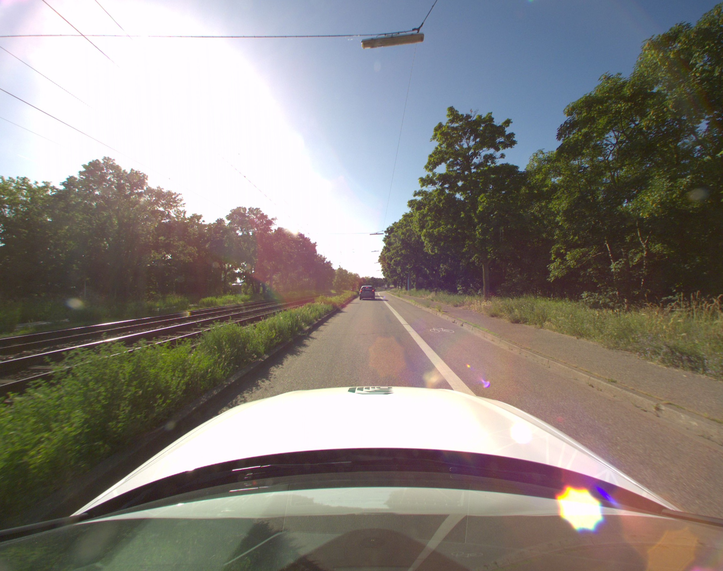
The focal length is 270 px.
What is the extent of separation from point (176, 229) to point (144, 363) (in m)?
28.9

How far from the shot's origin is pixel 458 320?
431 inches

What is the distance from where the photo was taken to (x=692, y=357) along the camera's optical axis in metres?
4.59

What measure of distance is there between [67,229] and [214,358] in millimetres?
37287

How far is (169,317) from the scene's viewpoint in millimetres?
12057

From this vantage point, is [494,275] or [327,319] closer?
[327,319]

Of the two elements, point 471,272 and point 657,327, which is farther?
point 471,272

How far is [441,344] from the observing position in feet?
22.8

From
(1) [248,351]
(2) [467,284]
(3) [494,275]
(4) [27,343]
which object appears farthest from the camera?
(2) [467,284]

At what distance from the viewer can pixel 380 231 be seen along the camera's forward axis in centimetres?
3158

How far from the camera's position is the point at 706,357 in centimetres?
412

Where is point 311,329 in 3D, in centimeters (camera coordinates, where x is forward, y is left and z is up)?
(928, 187, -154)

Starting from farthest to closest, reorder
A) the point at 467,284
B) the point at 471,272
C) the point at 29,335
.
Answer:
the point at 467,284 → the point at 471,272 → the point at 29,335

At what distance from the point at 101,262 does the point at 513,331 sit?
102 feet

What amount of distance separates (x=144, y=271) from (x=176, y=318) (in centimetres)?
2308

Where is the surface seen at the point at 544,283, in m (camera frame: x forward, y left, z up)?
(21.62, -14.23, 0.04)

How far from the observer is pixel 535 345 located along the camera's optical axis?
6447mm

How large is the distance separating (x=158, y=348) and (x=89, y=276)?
31.2 m

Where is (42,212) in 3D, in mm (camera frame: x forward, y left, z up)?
(25075, 30003, 6496)

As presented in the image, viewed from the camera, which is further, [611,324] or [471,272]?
[471,272]

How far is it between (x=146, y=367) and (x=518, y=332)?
28.3 feet

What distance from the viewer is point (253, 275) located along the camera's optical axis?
4094 cm

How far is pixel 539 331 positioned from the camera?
8101mm
